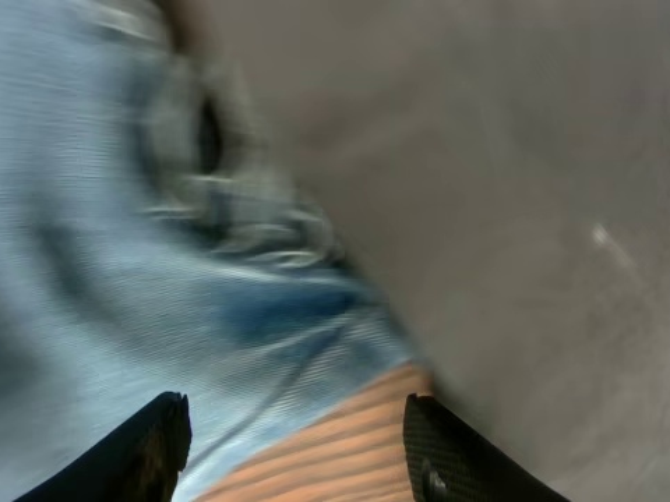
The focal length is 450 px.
<question>Let me know how far beyond point 191,177 point 413,354 sits along the viewing direction.</question>
<answer>around 22 mm</answer>
<question>How far back from the lens is point 99,340?</question>
<answer>around 102 mm</answer>
<question>From where this photo was taken, how far away is point 76,108?</question>
<answer>around 73 mm</answer>
<question>how far is point 76,108 from point 253,94 in real life</question>
<answer>around 31 mm</answer>
<question>I need to know: is point 253,94 over 100 mm from the camera? Answer yes or no.</question>
<answer>no</answer>
<question>How long would a straight line from point 191,177 to point 168,49 be?</question>
<answer>around 22 mm</answer>
<question>depth from camera for point 94,81</question>
<answer>around 71 mm</answer>
<question>what is distance between point 94,81 and point 413,354</question>
<answer>around 83 mm</answer>
